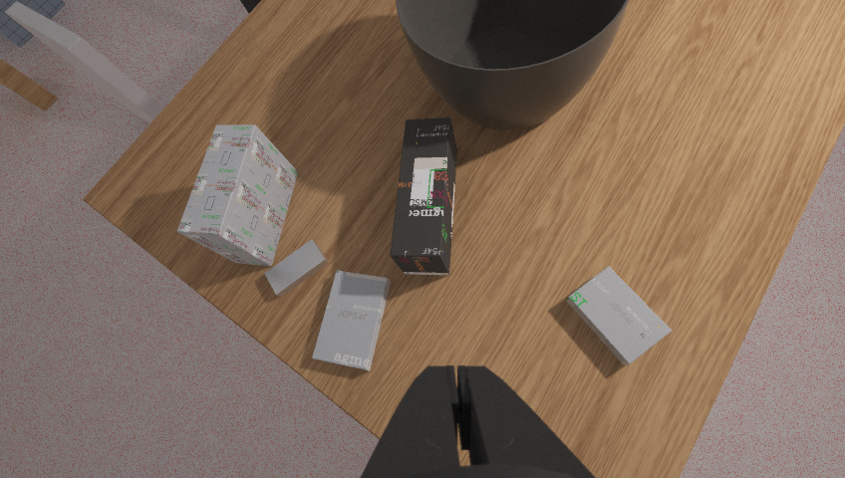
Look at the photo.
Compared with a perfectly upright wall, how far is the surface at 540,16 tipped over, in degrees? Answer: 25
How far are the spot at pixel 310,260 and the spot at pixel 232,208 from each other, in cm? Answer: 10.3
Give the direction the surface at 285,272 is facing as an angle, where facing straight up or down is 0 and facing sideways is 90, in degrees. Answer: 0
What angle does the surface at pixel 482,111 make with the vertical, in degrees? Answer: 14
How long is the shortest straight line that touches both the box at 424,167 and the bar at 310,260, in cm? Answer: 9.3
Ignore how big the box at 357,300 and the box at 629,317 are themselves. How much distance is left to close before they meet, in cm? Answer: 18.8
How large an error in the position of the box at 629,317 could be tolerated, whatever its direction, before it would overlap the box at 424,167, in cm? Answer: 12.4
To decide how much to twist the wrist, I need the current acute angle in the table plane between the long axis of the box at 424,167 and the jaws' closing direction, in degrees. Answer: 85
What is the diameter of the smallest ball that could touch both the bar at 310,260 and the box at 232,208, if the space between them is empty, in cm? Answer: 1.0
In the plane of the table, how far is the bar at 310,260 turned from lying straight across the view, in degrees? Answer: 35
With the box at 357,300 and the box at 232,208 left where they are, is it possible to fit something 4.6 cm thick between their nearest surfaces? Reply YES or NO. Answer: YES.
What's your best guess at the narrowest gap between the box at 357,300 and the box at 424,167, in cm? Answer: 1.7
